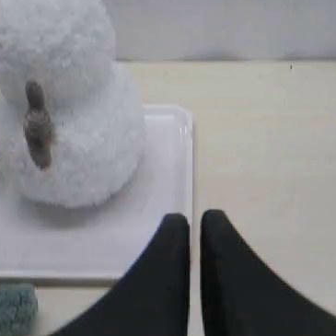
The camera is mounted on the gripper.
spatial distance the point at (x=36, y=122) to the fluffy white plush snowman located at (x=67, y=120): 0.032 m.
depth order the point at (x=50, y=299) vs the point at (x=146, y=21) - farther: The point at (x=146, y=21).
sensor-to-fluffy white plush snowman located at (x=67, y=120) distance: 0.339 m.
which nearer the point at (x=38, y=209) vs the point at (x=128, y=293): The point at (x=128, y=293).
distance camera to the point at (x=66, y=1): 0.294 m.
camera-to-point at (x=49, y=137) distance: 0.324 m.
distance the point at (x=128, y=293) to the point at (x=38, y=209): 0.356 m.
